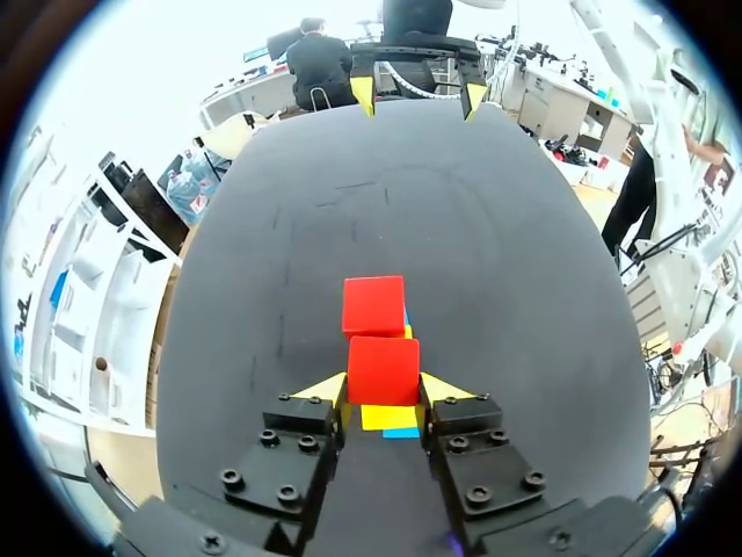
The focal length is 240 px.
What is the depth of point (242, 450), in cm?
18.1
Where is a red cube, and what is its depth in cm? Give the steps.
Location: (383, 364)
Opposite edges: (347, 370), (419, 372)
Span in pixels = sqrt((419 - 347)^2 + (372 - 370)^2) = 72 px
True span: about 3.1 cm
Depth = focal length * true span / span in pixels = 240 * 3.1 / 72 = 10.3 cm
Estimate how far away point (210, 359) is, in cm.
23.1
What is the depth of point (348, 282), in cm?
12.7
